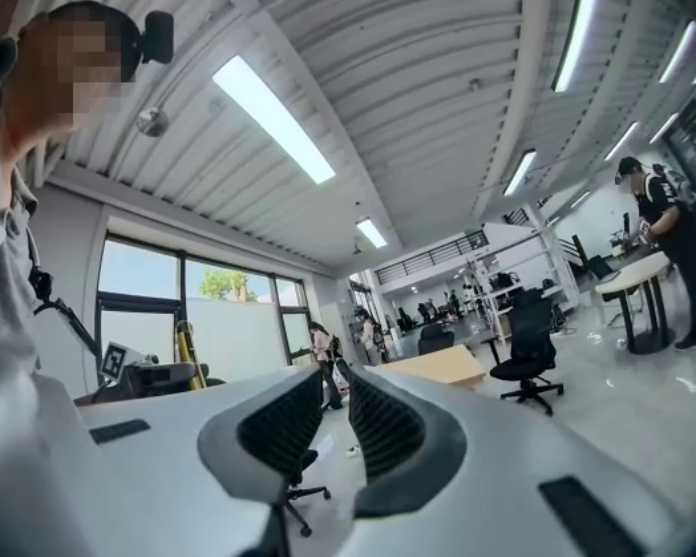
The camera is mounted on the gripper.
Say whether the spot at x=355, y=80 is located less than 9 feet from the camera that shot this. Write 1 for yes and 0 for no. 1
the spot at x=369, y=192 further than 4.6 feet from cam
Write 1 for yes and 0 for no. 1
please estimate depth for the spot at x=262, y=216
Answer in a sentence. In this image, the depth of the spot at x=262, y=216 is roughly 8.1 feet.
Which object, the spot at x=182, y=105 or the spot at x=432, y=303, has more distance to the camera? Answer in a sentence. Looking at the spot at x=182, y=105 and the spot at x=432, y=303, the one further back is the spot at x=432, y=303.
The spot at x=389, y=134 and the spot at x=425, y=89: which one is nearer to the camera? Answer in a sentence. Comparing how far the spot at x=389, y=134 and the spot at x=425, y=89 are from the camera, the nearer is the spot at x=425, y=89.
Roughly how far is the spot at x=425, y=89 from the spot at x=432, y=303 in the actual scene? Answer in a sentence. The distance separating the spot at x=425, y=89 and the spot at x=432, y=303 is roughly 19.7 feet.
